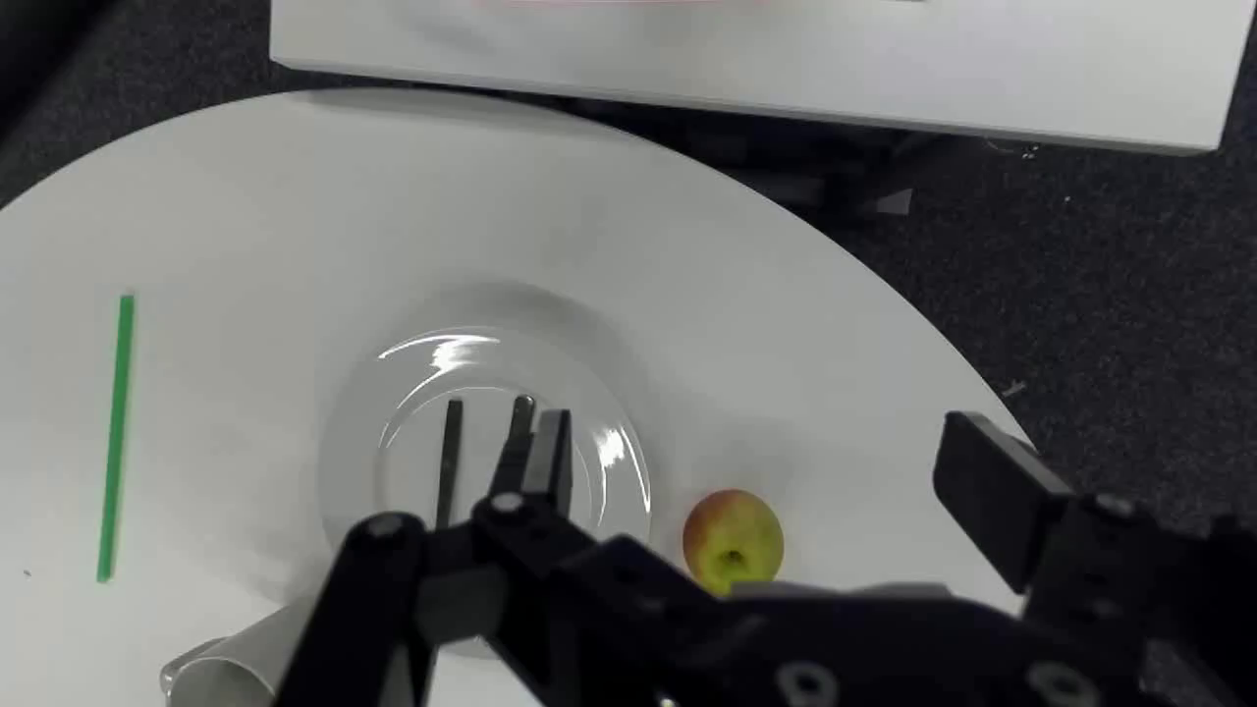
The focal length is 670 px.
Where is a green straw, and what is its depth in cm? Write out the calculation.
Pixel: (129, 300)
Opposite edges: (104, 583), (127, 295)
Apparent size = sqrt((127 - 104)^2 + (583 - 295)^2) = 289 px
Real size ≈ 25.1 cm
Depth = focal length * real size / apparent size = 670 * 25.1 / 289 = 58.2 cm
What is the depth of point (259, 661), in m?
0.448
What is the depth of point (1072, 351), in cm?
110.3
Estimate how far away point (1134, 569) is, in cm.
9.7
